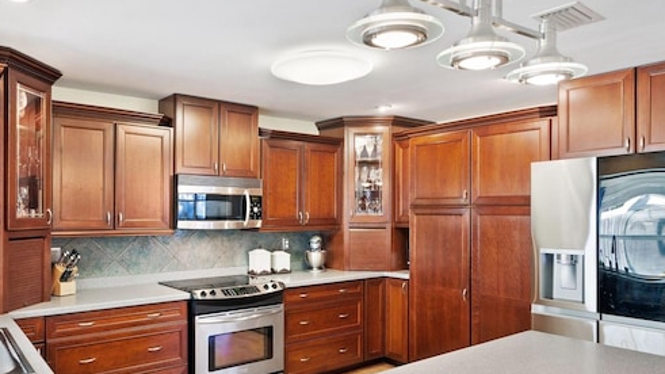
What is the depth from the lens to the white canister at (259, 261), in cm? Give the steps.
Edge pixels: (259, 247), (259, 275)
Actual size parallel to the image plane ≈ 24.7 cm
Size in the image = 275 - 247 = 28 px
Focal length ≈ 490 px
Depth = focal length · actual size / size in the image = 490 · 24.7 / 28 = 432.2 cm
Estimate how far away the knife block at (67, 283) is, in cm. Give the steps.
Edge pixels: (62, 264), (62, 296)
Actual size parallel to the image plane ≈ 21.7 cm
Size in the image = 296 - 264 = 32 px
Depth = focal length · actual size / size in the image = 490 · 21.7 / 32 = 332.3 cm
